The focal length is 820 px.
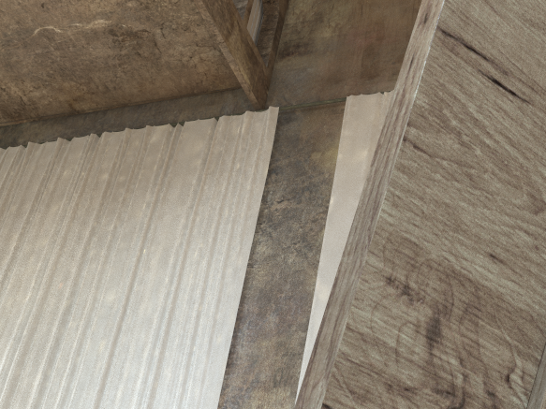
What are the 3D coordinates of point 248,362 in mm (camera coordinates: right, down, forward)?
(-281, 1818, 9352)

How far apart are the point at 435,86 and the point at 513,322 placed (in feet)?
0.49

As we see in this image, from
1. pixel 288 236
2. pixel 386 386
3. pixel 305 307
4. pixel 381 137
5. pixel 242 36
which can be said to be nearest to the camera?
pixel 386 386

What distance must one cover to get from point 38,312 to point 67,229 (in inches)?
51.9

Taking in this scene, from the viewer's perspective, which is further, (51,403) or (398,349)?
(51,403)

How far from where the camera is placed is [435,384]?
448 mm

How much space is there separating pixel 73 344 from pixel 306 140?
4.04 m

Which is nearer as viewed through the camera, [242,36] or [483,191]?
[483,191]

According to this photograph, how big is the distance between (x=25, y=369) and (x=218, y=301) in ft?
8.85

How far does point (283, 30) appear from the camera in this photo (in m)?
12.8

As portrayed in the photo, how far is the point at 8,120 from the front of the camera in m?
13.9

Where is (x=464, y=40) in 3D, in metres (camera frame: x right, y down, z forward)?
(0.12, -0.10, 0.51)

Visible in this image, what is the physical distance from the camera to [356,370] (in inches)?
16.6

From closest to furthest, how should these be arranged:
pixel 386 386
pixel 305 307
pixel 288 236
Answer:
pixel 386 386, pixel 305 307, pixel 288 236

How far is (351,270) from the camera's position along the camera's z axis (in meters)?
0.44

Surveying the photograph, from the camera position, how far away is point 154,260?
10.7 metres

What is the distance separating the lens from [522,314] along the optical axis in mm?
494

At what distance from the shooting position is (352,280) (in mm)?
438

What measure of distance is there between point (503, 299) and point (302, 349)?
884 centimetres

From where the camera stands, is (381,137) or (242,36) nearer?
(381,137)

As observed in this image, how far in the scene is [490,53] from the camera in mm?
517

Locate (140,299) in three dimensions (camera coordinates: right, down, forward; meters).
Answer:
(-1.66, 1.19, 10.37)

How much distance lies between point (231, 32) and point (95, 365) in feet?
15.3
